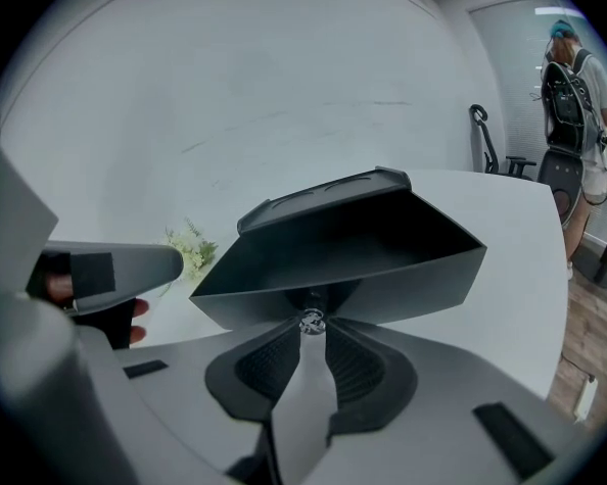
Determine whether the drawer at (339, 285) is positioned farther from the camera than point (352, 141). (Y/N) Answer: N.
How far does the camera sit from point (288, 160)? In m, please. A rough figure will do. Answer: 0.45 m.
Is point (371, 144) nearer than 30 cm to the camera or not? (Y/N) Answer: N.
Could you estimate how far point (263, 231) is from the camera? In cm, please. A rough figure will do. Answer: 21 cm.
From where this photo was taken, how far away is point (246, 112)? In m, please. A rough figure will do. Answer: 0.36 m.
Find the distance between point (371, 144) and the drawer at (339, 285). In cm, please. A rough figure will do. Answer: 64 cm.
